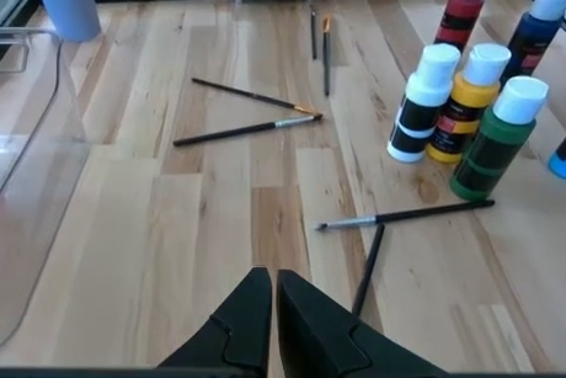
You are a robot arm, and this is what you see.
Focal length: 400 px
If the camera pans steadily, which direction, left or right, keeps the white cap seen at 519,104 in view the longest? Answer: right
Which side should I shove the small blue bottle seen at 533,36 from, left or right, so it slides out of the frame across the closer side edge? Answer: left
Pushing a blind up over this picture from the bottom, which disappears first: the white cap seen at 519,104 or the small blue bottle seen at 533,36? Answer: the white cap
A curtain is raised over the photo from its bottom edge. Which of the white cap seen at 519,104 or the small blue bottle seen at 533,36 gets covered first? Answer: the white cap
